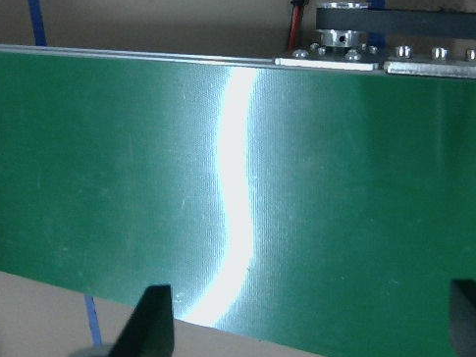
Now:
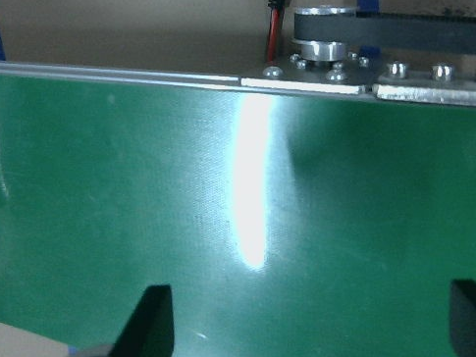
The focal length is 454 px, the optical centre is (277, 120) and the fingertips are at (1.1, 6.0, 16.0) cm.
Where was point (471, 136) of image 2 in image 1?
[461, 102]
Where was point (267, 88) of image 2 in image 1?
[296, 66]
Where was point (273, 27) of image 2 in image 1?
[294, 22]
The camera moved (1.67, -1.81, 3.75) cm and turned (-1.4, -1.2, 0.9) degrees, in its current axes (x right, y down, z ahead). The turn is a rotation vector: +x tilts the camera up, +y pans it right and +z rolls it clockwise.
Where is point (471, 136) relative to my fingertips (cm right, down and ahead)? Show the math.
Match in image 1: (461, 102)
Lens distortion: small
Corrected for the turn = (461, 102) rotated by (1.4, 1.2, -0.9) degrees = (472, 88)
Disparity in y = 88 - 136 = -48 px
Pixels from centre = 88 - 120 = -32 px
Depth = (focal length * move down - pixels from centre * move ahead) / disparity = (454 * (-1.81) - (-32) * 3.75) / (-48) = (-821.74 - (-120)) / (-48) = -701.74 / (-48) = 14.6 cm
Right of the camera = (x - centre x) * depth / focal length = (471 - 277) * 14.6 / 454 = 6.2 cm
Down from the camera = (y - centre y) * depth / focal length = (136 - 120) * 14.6 / 454 = 0.5 cm
Offset = (right, down, depth) - fingertips = (6.2, 0.5, 14.6) - (1.1, 6.0, 16.0) = (5.1, -5.5, -1.4) cm
Between the fingers? no
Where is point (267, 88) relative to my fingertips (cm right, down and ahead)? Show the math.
Match in image 1: (296, 66)
Lens distortion: small
Corrected for the turn = (296, 66) rotated by (1.4, 1.2, -0.9) degrees = (305, 54)
Disparity in x = 305 - 267 = 38 px
Pixels from centre = 305 - 277 = 28 px
Depth = (focal length * move right - pixels from centre * move ahead) / disparity = (454 * 1.67 - 28 * 3.75) / 38 = (758.18 - 105) / 38 = 653.18 / 38 = 17.2 cm
Right of the camera = (x - centre x) * depth / focal length = (267 - 277) * 17.2 / 454 = -0.4 cm
Down from the camera = (y - centre y) * depth / focal length = (88 - 120) * 17.2 / 454 = -1.2 cm
Offset = (right, down, depth) - fingertips = (-0.4, -1.2, 17.2) - (1.1, 6.0, 16.0) = (-1.5, -7.2, 1.2) cm
Between the fingers? no
